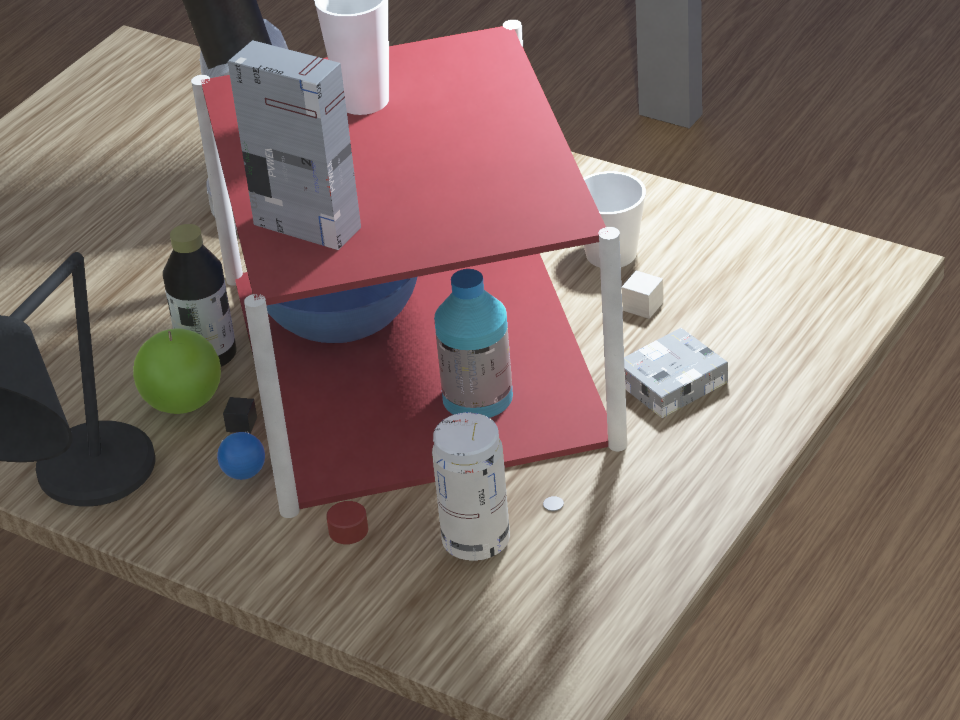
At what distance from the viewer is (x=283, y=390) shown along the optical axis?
223.3 cm

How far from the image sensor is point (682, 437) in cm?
215.1

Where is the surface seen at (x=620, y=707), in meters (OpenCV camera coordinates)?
(0.117, 0.289, 1.908)

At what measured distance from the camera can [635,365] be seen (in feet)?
7.21

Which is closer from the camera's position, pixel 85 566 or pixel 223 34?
pixel 223 34

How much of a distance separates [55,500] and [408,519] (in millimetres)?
336

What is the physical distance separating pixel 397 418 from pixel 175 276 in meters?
0.26

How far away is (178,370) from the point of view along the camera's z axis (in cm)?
217.8

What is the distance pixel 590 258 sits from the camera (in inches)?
93.12

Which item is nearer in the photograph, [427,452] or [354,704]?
[427,452]

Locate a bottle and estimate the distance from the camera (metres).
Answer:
(198, 291), 2.217 metres

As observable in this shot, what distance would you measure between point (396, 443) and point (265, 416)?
175mm

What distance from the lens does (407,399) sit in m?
2.21

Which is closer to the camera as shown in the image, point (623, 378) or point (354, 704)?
point (623, 378)

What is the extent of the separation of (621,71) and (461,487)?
7.424 ft

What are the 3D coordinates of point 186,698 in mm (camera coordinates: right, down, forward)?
(-386, 445, 3023)

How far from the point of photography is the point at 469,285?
2.11 m

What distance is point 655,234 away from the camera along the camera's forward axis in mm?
2402

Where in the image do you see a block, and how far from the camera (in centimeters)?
[240,415], 218.5 centimeters
